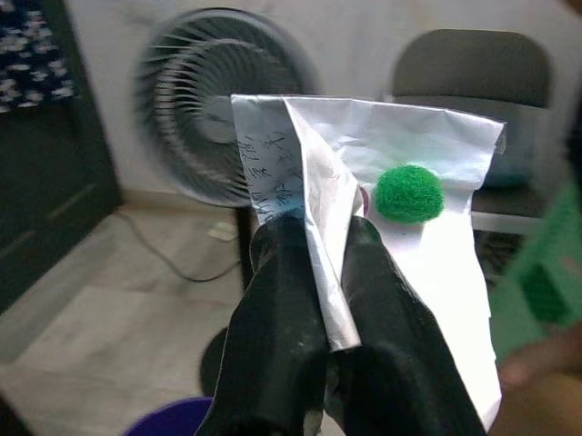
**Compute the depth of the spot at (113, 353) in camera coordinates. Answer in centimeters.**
I'd say 94.5cm.

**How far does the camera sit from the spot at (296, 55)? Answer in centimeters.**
Roughly 46.7cm.

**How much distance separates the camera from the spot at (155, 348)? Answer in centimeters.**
About 95.6cm from the camera.

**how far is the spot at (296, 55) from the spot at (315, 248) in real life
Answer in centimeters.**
Around 45.4cm, point to point.

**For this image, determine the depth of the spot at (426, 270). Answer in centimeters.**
Its depth is about 11.9cm.

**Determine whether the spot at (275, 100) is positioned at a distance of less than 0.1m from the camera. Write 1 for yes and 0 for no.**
1

